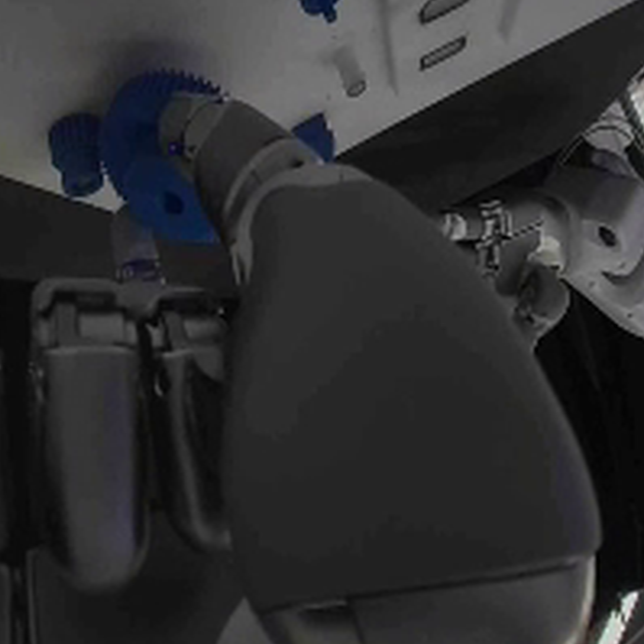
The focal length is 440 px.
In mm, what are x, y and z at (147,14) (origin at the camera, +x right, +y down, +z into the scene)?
(-51, -74, 109)

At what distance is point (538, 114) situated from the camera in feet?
1.274

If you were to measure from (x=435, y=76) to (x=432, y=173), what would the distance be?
0.216 metres

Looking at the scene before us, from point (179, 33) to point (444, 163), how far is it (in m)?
0.334

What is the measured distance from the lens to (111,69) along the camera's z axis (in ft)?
0.400

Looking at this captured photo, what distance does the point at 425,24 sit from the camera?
0.162 m

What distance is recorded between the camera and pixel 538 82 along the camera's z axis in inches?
12.12

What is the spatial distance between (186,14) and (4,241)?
0.157 m

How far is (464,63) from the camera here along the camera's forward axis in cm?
21.6

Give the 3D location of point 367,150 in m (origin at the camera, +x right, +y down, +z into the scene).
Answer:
(0.033, -0.094, 0.294)

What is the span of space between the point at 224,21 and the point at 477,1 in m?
0.110

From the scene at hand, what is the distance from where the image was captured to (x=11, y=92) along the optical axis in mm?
107

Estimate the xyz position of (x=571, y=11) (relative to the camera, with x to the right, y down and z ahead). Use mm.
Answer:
(153, -137, 208)

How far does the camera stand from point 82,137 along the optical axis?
132mm

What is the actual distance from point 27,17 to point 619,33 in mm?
396

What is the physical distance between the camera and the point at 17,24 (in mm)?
87

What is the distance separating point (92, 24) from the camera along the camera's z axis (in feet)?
0.332

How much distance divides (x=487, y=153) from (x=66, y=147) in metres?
0.422
